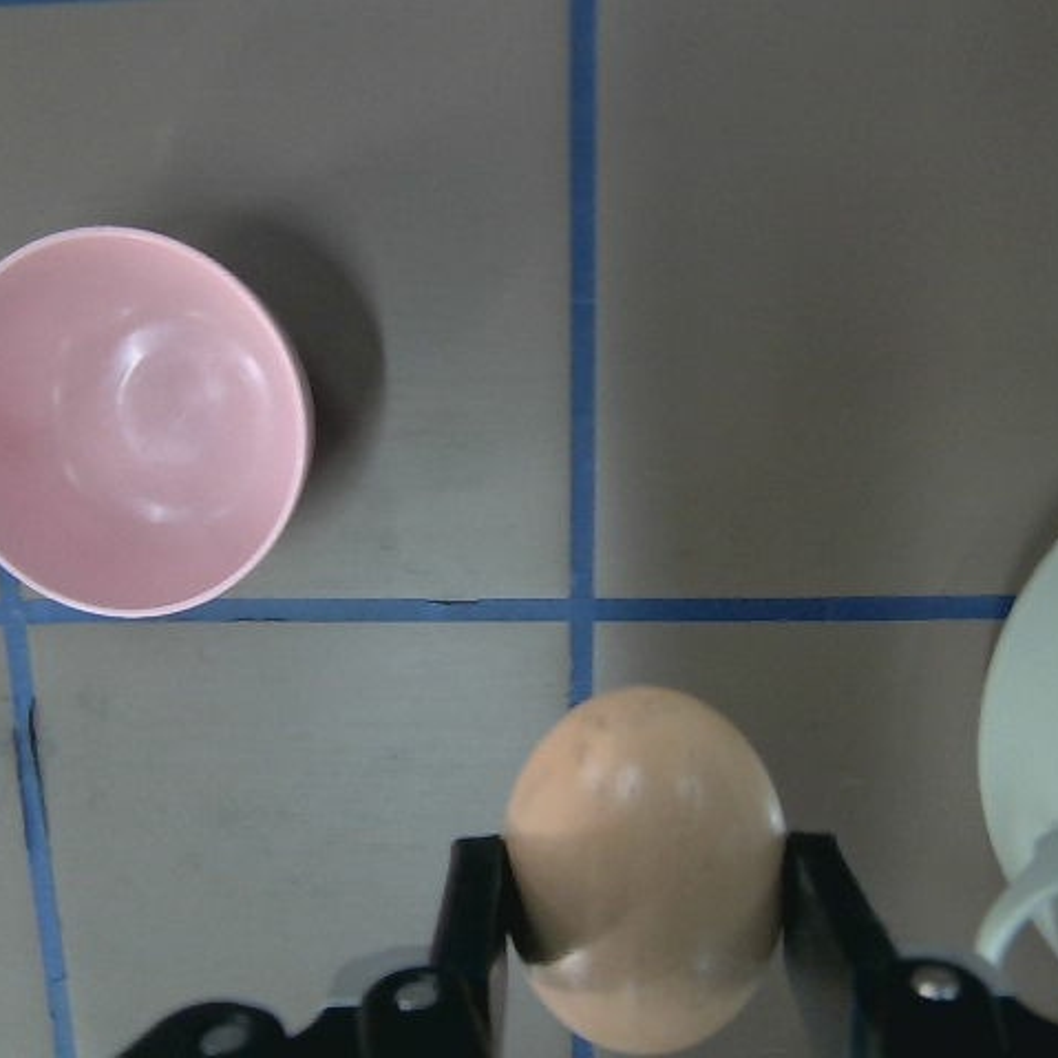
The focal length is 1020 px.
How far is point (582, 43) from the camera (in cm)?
37.5
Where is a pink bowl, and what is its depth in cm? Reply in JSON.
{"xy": [122, 396], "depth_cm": 40.5}
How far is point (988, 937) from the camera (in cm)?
31.2
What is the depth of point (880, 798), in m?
0.42
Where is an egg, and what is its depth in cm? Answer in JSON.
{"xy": [648, 831], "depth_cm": 14.4}
